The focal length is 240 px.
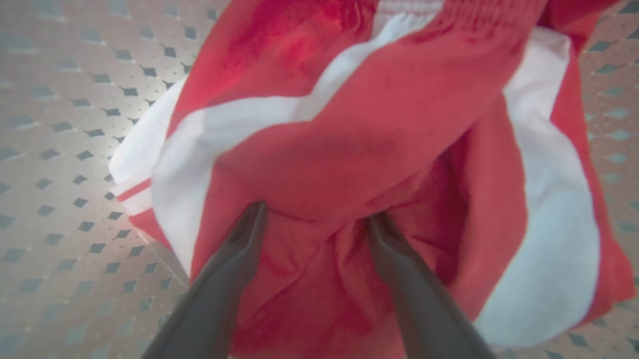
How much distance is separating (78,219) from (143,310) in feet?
0.21

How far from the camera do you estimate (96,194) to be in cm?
14.4

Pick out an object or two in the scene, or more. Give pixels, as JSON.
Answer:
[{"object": "red clothing", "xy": [349, 139]}]

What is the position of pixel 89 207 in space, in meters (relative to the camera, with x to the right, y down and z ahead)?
(-0.137, 0.010, 0.139)

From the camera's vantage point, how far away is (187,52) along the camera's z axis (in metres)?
0.14

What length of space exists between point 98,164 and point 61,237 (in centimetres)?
4.5

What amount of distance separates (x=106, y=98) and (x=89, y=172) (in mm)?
48

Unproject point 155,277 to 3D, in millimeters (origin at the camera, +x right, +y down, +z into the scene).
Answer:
(-109, 58, 158)

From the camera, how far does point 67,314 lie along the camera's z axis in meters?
0.11

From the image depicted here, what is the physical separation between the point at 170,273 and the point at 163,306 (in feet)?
0.07

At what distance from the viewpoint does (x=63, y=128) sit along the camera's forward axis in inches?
4.37

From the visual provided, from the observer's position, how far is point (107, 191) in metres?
0.15

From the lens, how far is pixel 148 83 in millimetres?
134

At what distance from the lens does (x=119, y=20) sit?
96 millimetres

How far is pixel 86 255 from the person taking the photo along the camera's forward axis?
5.15 inches
